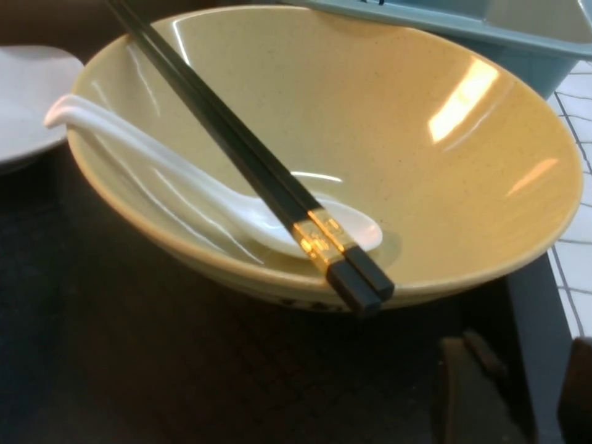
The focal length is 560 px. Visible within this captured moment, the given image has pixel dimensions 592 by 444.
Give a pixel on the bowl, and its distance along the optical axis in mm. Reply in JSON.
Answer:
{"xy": [379, 122], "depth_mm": 320}

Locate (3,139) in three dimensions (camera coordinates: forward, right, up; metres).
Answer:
(0.325, -0.168, 0.047)

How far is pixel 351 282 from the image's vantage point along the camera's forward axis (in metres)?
0.144

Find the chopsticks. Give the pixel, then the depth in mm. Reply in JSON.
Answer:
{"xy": [242, 148], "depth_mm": 192}

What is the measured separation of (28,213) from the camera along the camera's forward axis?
0.293m

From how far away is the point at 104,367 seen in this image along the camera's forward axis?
0.775ft

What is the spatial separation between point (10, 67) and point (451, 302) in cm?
29.8

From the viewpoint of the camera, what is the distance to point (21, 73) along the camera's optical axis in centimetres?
35.2

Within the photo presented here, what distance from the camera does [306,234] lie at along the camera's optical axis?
15.8 centimetres

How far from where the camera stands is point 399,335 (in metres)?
0.258

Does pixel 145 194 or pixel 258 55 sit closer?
pixel 145 194

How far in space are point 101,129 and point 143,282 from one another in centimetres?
8.5

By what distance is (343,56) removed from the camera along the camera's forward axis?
1.054ft

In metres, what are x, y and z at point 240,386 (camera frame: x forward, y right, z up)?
(0.234, -0.023, -0.069)

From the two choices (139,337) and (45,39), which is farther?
(45,39)

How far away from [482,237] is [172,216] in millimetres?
134

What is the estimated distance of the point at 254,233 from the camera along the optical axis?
254 millimetres

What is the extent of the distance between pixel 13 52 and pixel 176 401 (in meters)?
0.253
